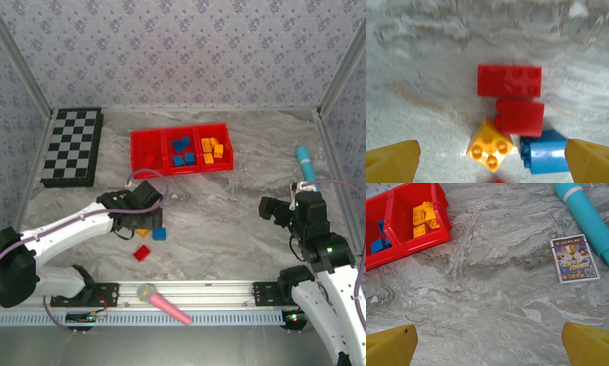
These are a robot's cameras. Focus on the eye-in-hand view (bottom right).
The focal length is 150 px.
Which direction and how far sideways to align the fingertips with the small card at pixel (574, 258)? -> Right 0.149 metres
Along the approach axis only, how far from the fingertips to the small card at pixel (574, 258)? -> 0.173 metres
